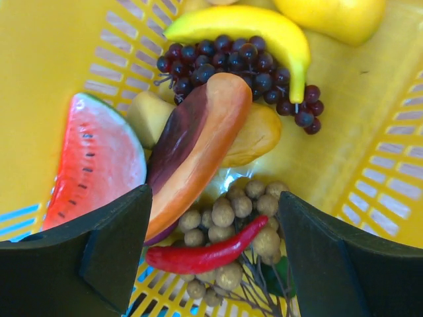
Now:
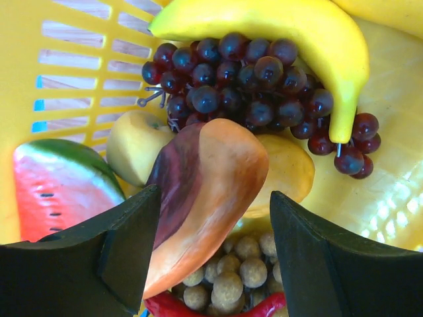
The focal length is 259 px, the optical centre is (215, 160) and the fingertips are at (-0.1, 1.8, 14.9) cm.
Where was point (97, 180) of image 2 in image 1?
[127, 127]
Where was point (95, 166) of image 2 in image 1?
[125, 118]
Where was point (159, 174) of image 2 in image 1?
[171, 128]
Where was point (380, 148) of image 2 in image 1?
[324, 113]
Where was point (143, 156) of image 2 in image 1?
[157, 118]
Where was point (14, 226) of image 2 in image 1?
[55, 164]
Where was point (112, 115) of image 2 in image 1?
[132, 94]
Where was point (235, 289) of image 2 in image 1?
[229, 212]
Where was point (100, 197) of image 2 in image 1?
[127, 141]
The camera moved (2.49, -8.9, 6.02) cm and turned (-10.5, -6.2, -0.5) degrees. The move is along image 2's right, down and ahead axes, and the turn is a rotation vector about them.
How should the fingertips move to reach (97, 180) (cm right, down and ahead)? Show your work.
Match in image 1: (127, 127)
Lens distortion: small
Corrected for the turn = (127, 127) rotated by (10.5, 6.2, 0.5) degrees = (155, 78)
Shift in y = 78 − 180 = -102 px
Pixels from centre = 78 − 160 = -82 px
Depth = (focal length × move down − pixels from centre × move ahead) ÷ shift = (259 × (-8.9) − (-82) × 6.02) ÷ (-102) = (-2305.1 − (-493.64)) ÷ (-102) = -1811.46 ÷ (-102) = 17.8 cm
Right of the camera = (x − centre x) × depth ÷ focal length = (97 − 215) × 17.8 ÷ 259 = -8.1 cm
Down from the camera = (y − centre y) × depth ÷ focal length = (180 − 160) × 17.8 ÷ 259 = 1.4 cm
From the fingertips = (right, down, depth) − fingertips = (-8.1, 1.4, 17.8) − (-0.1, 1.8, 14.9) = (-8.0, -0.4, 2.9) cm
If I closed now, would that point be between the fingertips? no
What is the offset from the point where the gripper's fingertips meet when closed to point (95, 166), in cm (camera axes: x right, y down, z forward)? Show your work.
Match in image 1: (125, 118)
Lens distortion: small
Corrected for the turn = (125, 118) rotated by (10.5, 6.2, 0.5) degrees = (153, 69)
Shift in y = 69 − 166 = -97 px
Pixels from centre = 69 − 160 = -91 px
Depth = (focal length × move down − pixels from centre × move ahead) ÷ shift = (259 × (-8.9) − (-91) × 6.02) ÷ (-97) = (-2305.1 − (-547.82)) ÷ (-97) = -1757.28 ÷ (-97) = 18.1 cm
Right of the camera = (x − centre x) × depth ÷ focal length = (95 − 215) × 18.1 ÷ 259 = -8.4 cm
Down from the camera = (y − centre y) × depth ÷ focal length = (166 − 160) × 18.1 ÷ 259 = 0.4 cm
From the fingertips = (right, down, depth) − fingertips = (-8.4, 0.4, 18.1) − (-0.1, 1.8, 14.9) = (-8.3, -1.4, 3.2) cm
If I closed now, would that point be between the fingertips? no
